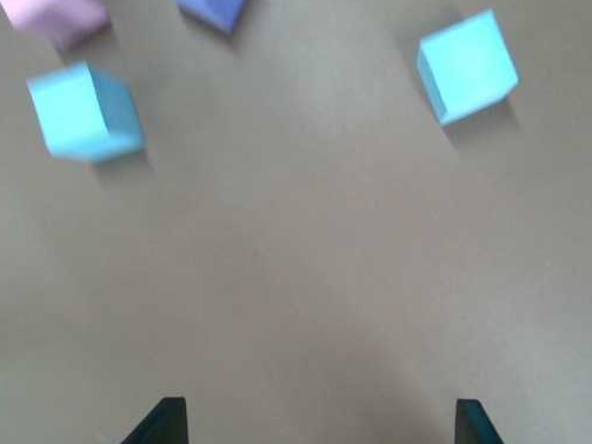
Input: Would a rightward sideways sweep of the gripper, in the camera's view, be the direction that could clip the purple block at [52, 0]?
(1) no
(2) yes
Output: 1
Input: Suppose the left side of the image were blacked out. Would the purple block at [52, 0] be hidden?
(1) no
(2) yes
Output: 2
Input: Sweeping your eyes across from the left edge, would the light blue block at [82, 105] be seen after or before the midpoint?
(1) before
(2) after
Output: 1
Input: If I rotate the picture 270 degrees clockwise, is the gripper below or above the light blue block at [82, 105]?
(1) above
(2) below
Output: 1
